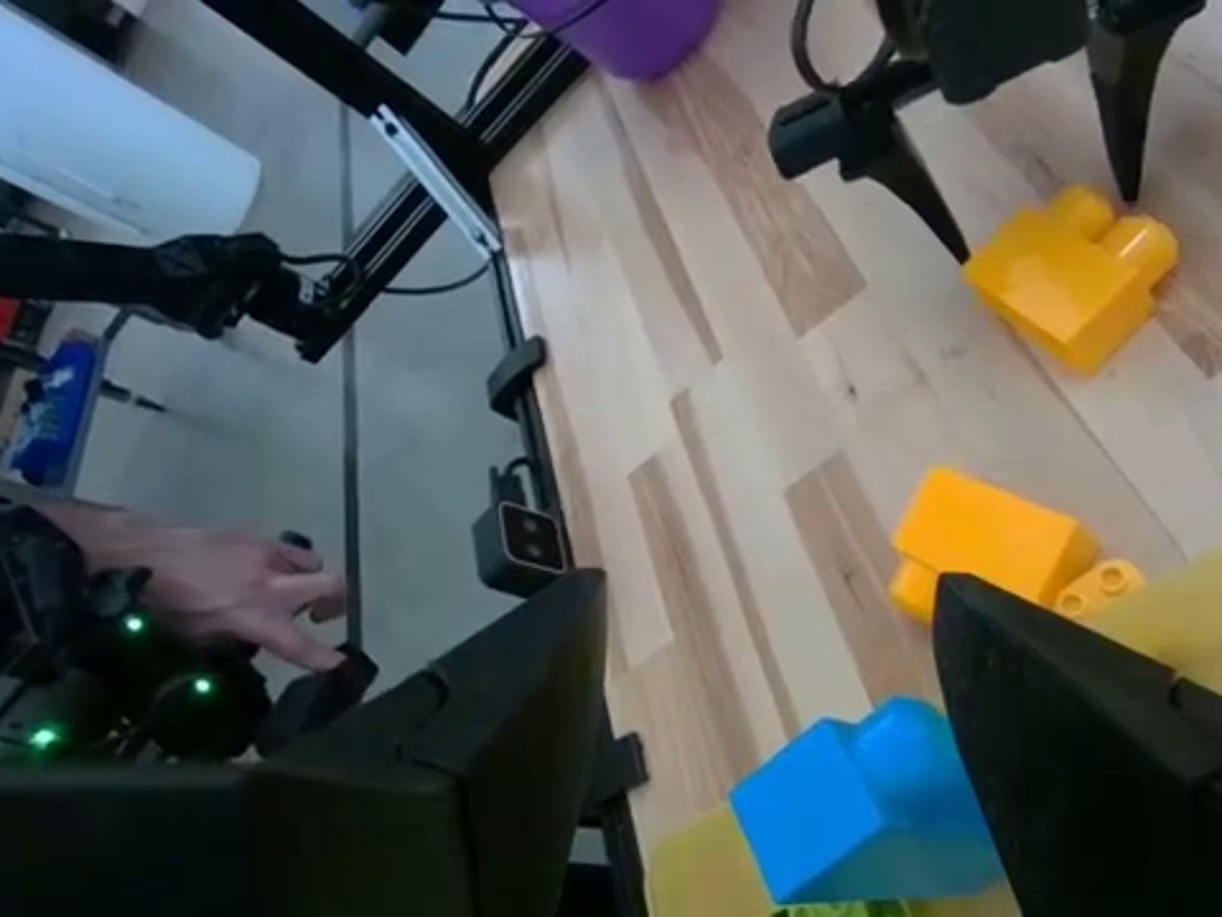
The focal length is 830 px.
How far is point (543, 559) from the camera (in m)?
0.477
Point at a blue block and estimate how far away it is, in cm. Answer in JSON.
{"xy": [856, 806], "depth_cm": 20.4}
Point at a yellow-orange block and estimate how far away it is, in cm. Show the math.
Position in the image: (1065, 271)
Opposite edges: (1023, 213), (1139, 328)
Span in pixels = sqrt((1139 - 1023)^2 + (328 - 213)^2) = 163 px
Physical span ≈ 6.6 cm
Depth = focal length * physical span / span in pixels = 830 * 6.6 / 163 = 33.6 cm
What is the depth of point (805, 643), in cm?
38.1
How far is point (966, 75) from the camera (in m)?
0.270
